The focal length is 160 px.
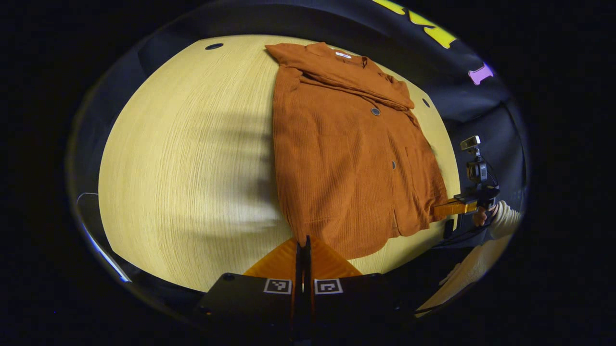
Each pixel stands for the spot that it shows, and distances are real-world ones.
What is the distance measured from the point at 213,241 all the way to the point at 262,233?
0.068 meters

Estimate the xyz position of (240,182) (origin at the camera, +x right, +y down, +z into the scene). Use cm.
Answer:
(-8.4, 0.9, 18.4)

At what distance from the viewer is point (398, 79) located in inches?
16.85

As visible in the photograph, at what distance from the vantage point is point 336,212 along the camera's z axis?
189 millimetres

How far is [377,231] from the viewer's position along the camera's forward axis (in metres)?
0.208

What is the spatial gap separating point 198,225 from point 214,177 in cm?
7.7

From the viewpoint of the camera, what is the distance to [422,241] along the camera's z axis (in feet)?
0.821

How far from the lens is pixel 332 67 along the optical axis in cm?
27.8

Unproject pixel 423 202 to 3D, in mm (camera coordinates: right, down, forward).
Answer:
(261, 66, 266)

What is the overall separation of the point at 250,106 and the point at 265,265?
0.243 metres

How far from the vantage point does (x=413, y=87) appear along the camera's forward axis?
455 mm

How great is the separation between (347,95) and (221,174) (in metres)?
0.288

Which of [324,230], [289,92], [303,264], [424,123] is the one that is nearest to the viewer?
[303,264]

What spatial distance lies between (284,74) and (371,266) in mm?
433

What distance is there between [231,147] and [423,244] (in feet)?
1.474

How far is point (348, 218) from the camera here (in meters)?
0.201

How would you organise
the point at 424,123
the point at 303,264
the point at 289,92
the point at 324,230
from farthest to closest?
1. the point at 424,123
2. the point at 289,92
3. the point at 324,230
4. the point at 303,264

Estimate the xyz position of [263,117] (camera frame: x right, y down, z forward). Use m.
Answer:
(-0.066, -0.103, 0.215)

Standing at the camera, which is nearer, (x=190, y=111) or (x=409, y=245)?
(x=190, y=111)

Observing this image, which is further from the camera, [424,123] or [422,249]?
[424,123]

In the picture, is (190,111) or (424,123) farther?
(424,123)

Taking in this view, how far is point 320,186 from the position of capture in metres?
0.198

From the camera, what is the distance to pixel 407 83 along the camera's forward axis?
0.448 m
